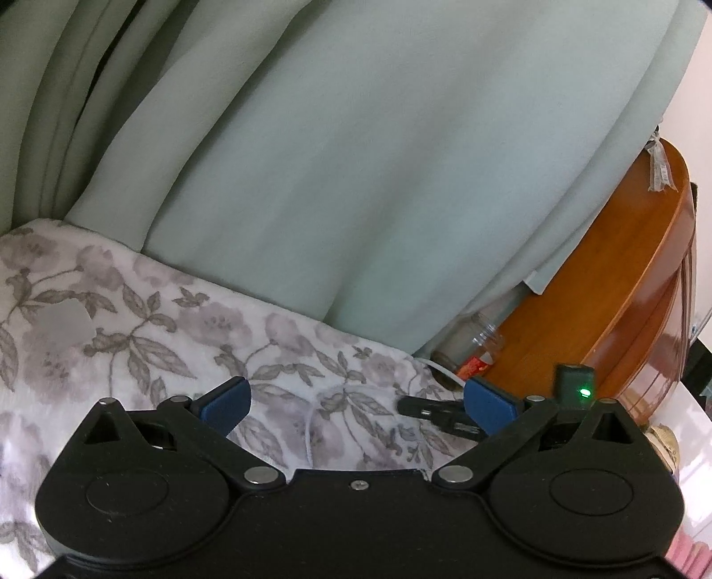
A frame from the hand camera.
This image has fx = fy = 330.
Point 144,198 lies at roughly 0.249 m from the camera.
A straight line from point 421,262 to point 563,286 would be 0.238 m long.
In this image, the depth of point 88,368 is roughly 0.171 m.
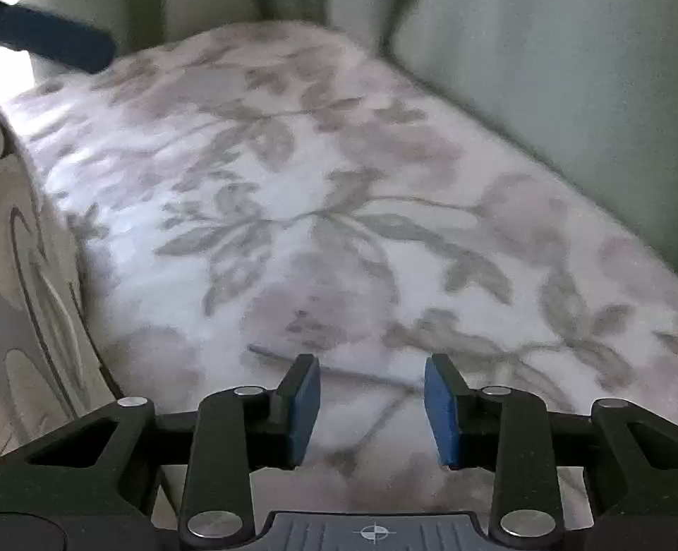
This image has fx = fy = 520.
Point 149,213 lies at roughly 0.253 m from the camera.
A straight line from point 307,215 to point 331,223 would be 0.012 m long.
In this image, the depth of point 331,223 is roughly 0.248 m.
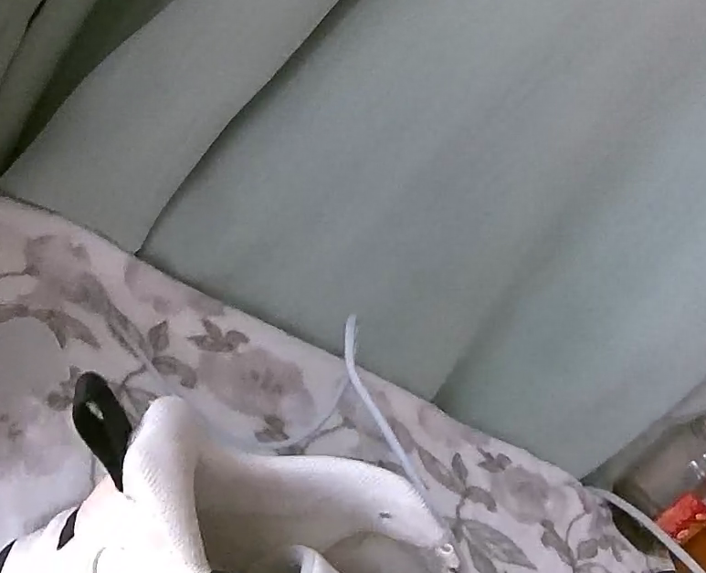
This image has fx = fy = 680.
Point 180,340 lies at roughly 0.388 m from the camera.
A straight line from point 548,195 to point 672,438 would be 0.252 m long.
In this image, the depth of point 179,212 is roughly 0.406 m.
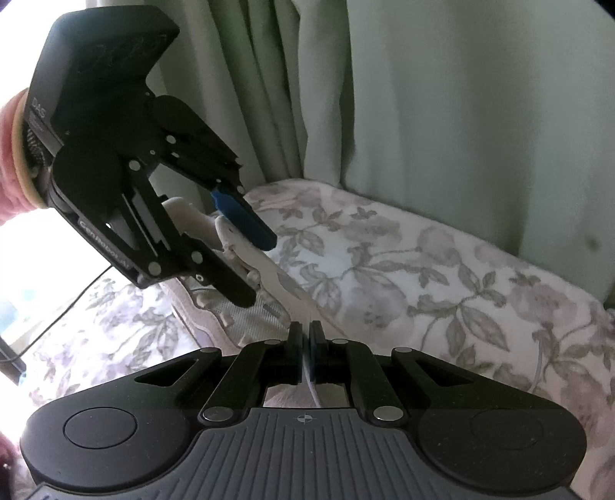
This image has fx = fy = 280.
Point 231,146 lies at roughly 0.430 m from the camera.
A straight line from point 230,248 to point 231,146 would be 0.314 m long.
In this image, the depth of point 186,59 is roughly 0.310 m.
